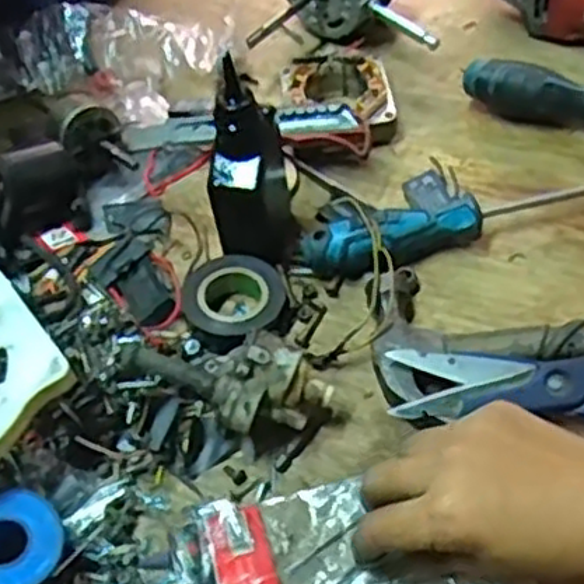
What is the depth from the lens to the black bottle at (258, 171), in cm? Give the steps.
Edges: (227, 52), (274, 265)
True size parallel to the image plane ≈ 13.0 cm
Size in the image = √((274 - 227)² + (265 - 52)²) = 218 px
Focal length ≈ 850 px
Distance = focal length × true size / size in the image = 850 × 13.0 / 218 = 50.7 cm
